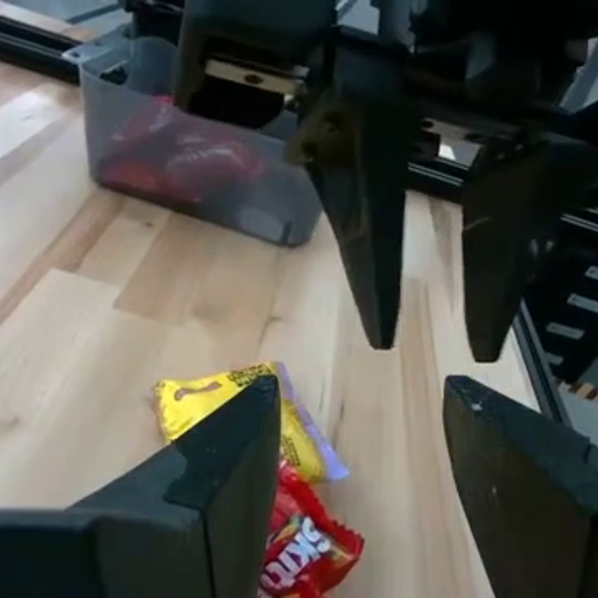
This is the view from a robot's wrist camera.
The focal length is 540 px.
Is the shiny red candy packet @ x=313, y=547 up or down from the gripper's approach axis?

down

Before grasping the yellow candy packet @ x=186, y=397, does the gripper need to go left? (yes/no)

Yes.

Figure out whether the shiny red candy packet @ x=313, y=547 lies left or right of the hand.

left

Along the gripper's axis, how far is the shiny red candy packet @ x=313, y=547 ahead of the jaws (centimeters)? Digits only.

6.7

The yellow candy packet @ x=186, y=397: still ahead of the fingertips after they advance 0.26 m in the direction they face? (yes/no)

No.

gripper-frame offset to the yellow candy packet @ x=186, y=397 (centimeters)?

left: 7.3, down: 7.6, forward: 13.3

